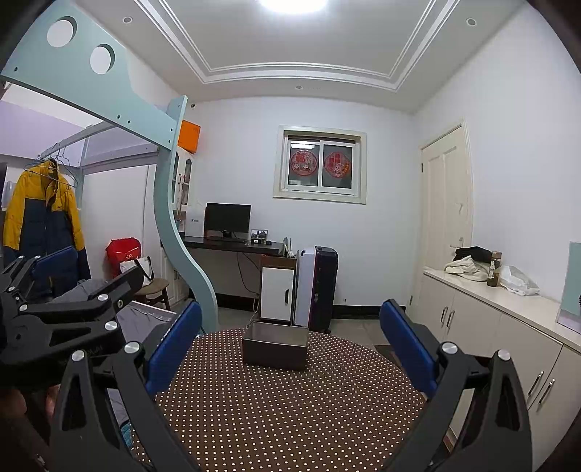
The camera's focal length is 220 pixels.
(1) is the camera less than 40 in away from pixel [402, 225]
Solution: no
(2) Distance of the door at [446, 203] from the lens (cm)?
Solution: Close to 172.9 cm.
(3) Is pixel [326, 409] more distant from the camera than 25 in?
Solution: no
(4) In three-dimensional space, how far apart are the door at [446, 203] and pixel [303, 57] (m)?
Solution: Approximately 2.003 m.
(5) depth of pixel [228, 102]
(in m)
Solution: 2.394 m or so.
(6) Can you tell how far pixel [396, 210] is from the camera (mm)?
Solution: I'd estimate 2360 mm.
